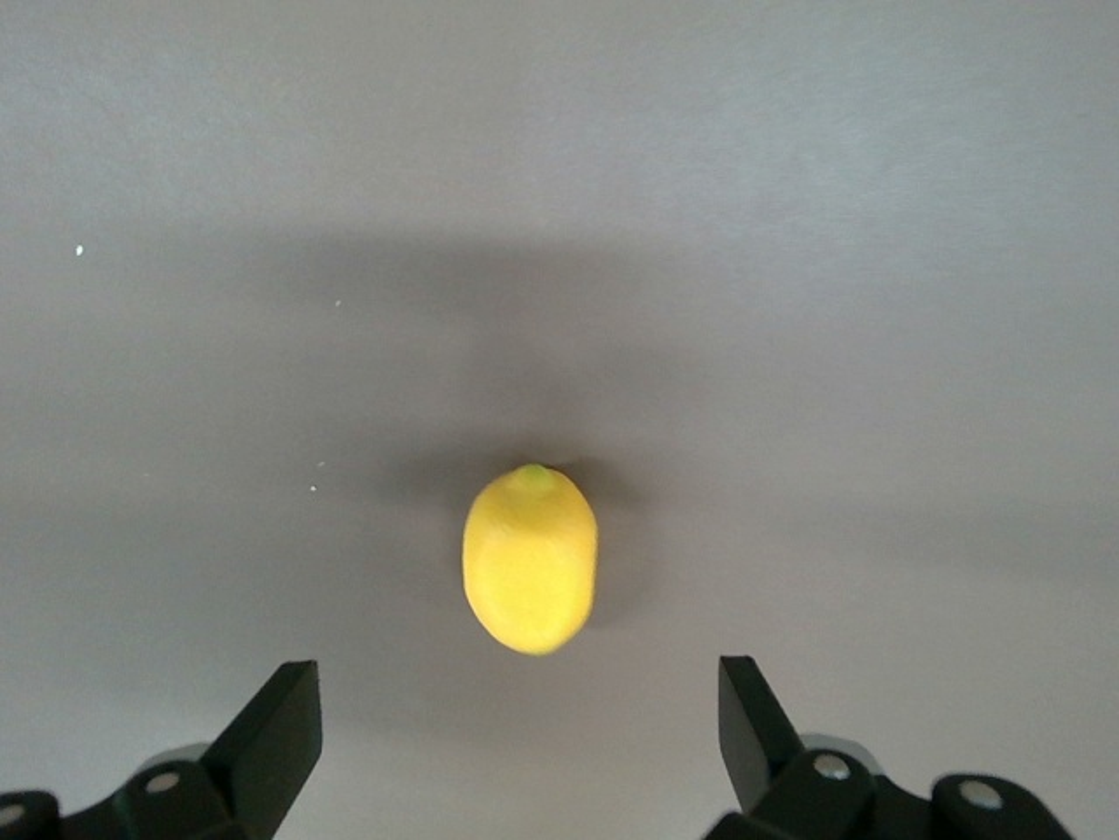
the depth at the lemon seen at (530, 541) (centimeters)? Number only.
28.5
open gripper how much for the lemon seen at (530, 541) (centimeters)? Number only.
5.7
